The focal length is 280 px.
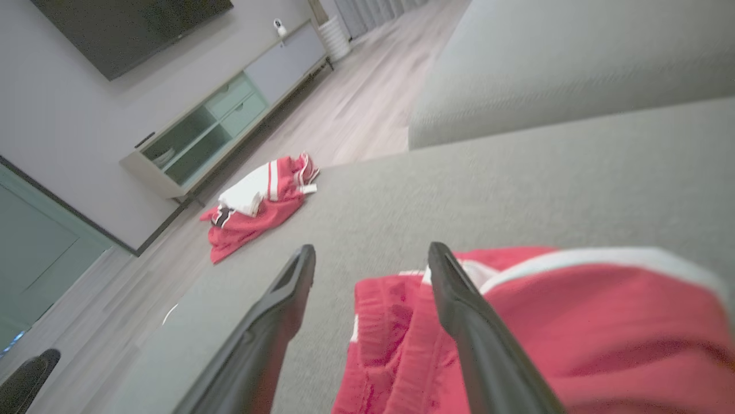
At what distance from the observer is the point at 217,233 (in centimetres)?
41.6

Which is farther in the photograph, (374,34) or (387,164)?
(374,34)

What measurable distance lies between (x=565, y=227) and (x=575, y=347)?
108mm

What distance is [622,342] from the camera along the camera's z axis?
0.309 feet

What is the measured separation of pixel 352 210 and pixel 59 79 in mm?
2349

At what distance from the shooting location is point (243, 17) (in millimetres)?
2453

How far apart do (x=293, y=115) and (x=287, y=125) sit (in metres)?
0.199

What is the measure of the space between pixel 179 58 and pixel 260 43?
80.2 centimetres

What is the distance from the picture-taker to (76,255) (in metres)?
2.252

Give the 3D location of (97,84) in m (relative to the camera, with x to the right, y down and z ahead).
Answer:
(-1.711, -0.922, 1.704)

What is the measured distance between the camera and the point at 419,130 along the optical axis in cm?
52.0

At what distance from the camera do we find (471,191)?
0.255 m

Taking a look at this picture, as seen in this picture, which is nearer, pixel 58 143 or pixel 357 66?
pixel 58 143

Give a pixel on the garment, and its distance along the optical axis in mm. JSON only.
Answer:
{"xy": [573, 321], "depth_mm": 108}

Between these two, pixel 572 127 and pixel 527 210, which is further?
pixel 572 127

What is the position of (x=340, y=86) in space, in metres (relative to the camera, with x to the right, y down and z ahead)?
(-0.222, -1.179, 2.314)

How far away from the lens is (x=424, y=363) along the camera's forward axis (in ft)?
0.428

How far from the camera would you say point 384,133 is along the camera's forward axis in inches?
52.57
